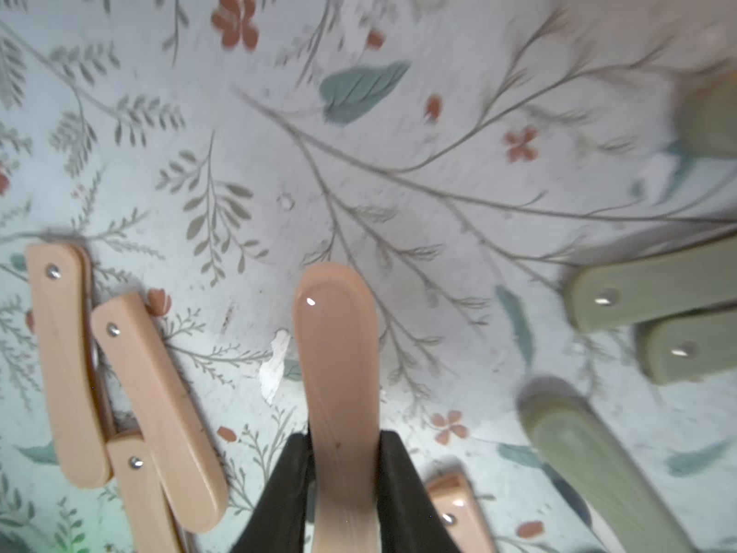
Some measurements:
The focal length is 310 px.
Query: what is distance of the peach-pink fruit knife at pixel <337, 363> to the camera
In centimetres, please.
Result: approx. 7.8 centimetres
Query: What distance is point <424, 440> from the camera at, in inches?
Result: approx. 5.1 inches
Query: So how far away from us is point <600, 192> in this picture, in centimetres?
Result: approx. 11.4 centimetres
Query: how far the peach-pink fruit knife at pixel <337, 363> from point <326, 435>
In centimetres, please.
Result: approx. 1.9 centimetres
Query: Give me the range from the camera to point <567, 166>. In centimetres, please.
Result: approx. 11.3 centimetres
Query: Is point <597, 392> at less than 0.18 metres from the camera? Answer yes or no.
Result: yes
